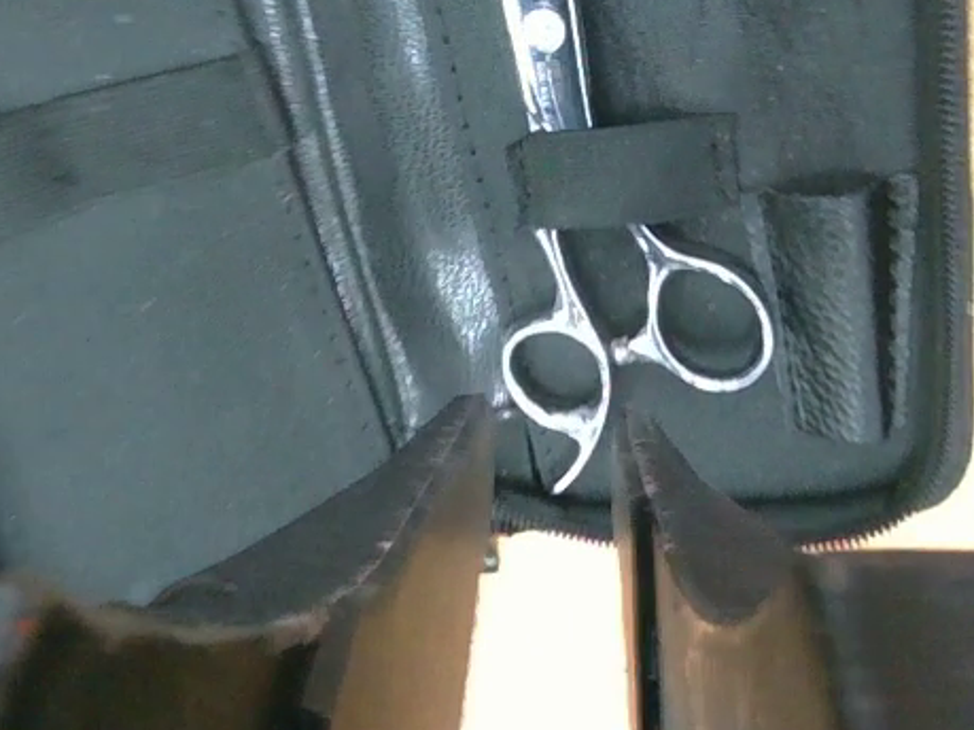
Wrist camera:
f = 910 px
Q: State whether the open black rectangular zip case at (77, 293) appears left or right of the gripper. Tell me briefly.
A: The answer is left.
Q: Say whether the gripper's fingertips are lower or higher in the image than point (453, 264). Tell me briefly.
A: The gripper's fingertips are lower in the image.
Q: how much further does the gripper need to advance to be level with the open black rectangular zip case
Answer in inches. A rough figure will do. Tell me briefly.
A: The open black rectangular zip case: 1in.
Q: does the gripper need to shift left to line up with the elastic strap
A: no
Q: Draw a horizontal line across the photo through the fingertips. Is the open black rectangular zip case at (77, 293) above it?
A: Yes.
